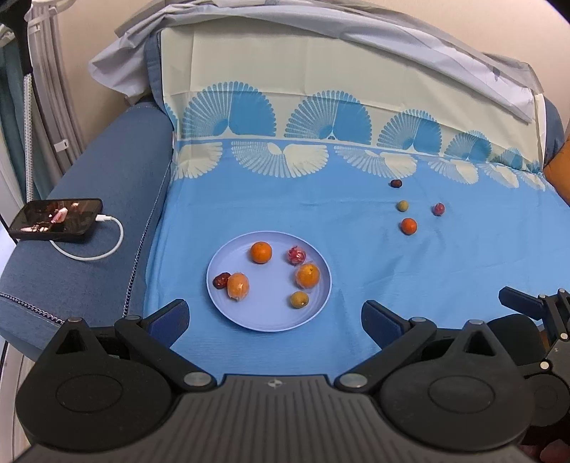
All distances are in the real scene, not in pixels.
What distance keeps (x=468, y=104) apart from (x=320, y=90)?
0.581 meters

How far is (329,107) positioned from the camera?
2.278ft

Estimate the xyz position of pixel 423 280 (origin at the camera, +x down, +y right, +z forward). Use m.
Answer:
(0.081, 0.275, 0.441)

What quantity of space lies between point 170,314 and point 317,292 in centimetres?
32.6

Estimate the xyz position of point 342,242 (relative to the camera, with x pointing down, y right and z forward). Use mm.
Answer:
(10, 127, 512)

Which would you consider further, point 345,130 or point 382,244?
point 345,130

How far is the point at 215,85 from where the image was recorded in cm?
61.2

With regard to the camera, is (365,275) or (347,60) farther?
(347,60)

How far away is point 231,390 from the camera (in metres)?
0.056

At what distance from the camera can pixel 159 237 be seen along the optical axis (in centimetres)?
48.0

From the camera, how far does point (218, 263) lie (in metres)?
0.442

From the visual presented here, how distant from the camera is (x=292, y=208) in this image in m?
0.575

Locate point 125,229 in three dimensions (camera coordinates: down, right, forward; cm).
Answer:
(-1.3, -23.9, 36.7)

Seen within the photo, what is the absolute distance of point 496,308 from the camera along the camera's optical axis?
15.44 inches

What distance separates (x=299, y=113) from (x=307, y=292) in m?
0.523

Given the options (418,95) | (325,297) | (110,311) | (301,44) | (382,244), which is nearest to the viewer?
(110,311)

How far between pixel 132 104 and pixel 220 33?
335mm

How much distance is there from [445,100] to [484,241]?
514 millimetres

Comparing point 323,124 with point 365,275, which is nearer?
point 365,275

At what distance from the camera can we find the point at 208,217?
54.0 centimetres

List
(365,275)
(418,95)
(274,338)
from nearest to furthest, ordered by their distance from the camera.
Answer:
(274,338) < (365,275) < (418,95)

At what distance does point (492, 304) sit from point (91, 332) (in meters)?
0.615

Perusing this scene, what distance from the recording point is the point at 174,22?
49.0 cm
